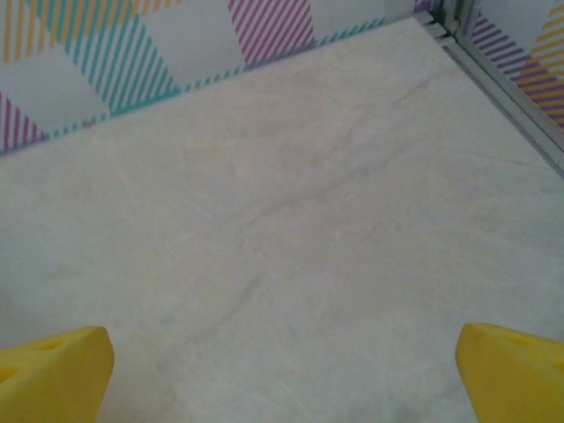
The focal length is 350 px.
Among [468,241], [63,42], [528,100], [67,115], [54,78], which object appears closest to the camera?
[468,241]

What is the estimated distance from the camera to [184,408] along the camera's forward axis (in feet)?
0.74

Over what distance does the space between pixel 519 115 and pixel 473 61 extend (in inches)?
3.50

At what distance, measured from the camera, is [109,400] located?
0.24 metres

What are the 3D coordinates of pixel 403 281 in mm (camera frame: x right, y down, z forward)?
(87, 48, 240)

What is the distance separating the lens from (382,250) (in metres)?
0.25

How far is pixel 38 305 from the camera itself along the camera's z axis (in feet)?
0.94

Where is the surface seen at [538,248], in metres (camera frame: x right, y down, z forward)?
(0.177, 0.025, 0.233)

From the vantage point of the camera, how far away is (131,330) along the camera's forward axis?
0.26 metres

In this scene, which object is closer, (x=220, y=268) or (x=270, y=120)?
(x=220, y=268)

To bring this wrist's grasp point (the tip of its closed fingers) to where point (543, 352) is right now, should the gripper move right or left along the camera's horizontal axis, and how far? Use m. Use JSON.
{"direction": "right", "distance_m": 0.054}

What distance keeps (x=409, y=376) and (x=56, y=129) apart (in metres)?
0.46

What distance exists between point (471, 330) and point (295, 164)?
238 millimetres

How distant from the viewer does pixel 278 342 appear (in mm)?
234

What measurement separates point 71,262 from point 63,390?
26.6 centimetres

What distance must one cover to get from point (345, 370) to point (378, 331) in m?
0.03

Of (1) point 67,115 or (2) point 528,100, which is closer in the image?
(2) point 528,100

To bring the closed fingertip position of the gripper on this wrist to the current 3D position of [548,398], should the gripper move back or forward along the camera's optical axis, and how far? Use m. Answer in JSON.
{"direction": "back", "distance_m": 0.029}

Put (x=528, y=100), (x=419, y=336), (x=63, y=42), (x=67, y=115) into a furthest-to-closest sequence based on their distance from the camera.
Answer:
1. (x=67, y=115)
2. (x=63, y=42)
3. (x=528, y=100)
4. (x=419, y=336)

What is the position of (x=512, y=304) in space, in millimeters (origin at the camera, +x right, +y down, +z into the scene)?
(150, 58, 219)

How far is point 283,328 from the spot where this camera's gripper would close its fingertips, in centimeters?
15.3

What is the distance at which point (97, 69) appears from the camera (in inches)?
14.72

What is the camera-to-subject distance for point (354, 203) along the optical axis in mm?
279

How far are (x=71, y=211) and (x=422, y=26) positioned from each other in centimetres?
41.5

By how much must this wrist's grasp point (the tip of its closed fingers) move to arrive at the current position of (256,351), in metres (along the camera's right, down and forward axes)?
(-0.016, 0.059, 0.142)

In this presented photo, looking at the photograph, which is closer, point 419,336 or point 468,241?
point 419,336

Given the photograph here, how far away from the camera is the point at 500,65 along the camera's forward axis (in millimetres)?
367
